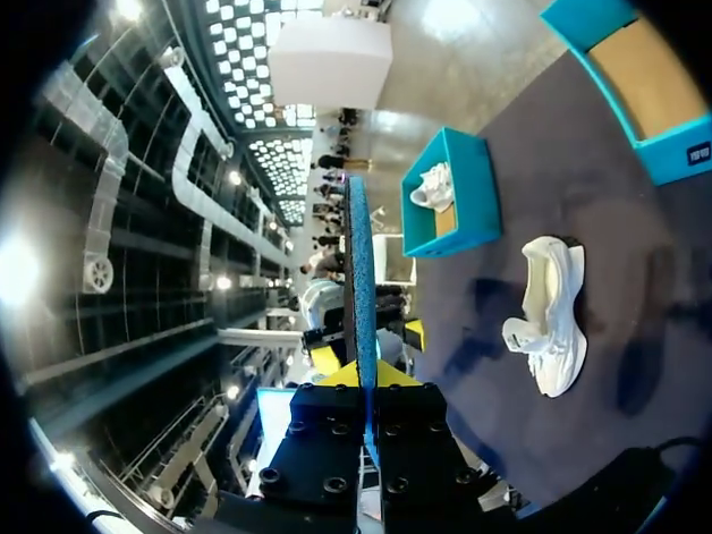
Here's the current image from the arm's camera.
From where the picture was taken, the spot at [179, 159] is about 4.101 meters away.
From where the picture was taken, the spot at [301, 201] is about 7.616 meters away.
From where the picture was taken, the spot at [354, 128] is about 6.790 meters away.
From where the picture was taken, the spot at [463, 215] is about 0.494 meters away.
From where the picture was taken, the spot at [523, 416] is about 0.362 meters away.
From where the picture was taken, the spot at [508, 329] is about 0.304 meters away.
